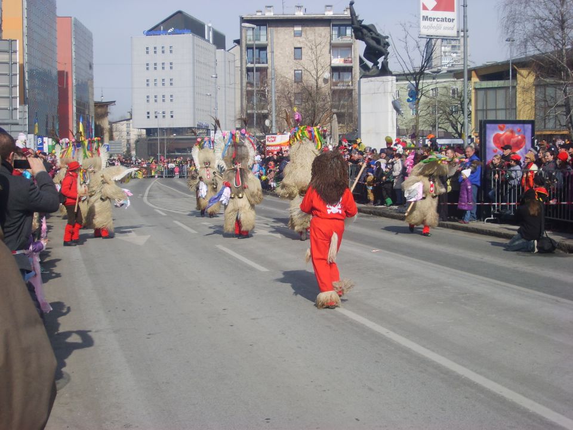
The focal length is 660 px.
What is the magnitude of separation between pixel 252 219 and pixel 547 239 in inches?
235

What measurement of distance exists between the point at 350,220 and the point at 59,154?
11.9 m

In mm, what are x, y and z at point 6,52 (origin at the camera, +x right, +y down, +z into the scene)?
(-10181, -5909, 23891)

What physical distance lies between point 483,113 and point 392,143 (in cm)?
2699

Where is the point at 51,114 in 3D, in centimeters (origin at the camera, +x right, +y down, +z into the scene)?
(-2554, -1087, 7150)

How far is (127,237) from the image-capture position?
15.1 metres

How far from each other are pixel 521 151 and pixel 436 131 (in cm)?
3825

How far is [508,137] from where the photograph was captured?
17.2m

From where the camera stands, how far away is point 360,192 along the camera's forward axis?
24750 millimetres

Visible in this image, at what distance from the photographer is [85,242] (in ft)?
47.4

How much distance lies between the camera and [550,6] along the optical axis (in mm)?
27828

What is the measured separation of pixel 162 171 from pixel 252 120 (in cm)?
1223

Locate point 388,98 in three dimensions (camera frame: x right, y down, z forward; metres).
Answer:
(4.81, -5.49, 30.92)

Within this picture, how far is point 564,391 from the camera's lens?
4.98 meters

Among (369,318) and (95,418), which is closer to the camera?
(95,418)

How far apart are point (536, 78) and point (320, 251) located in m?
29.2

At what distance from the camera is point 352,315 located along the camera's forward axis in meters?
7.44

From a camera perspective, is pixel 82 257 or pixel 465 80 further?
pixel 465 80

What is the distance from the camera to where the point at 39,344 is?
2.56 meters

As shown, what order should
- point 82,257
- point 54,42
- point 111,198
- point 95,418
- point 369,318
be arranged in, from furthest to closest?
1. point 54,42
2. point 111,198
3. point 82,257
4. point 369,318
5. point 95,418

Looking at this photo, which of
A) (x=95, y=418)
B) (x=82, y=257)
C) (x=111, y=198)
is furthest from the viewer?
(x=111, y=198)

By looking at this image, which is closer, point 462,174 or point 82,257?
point 82,257

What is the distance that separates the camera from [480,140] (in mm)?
17297
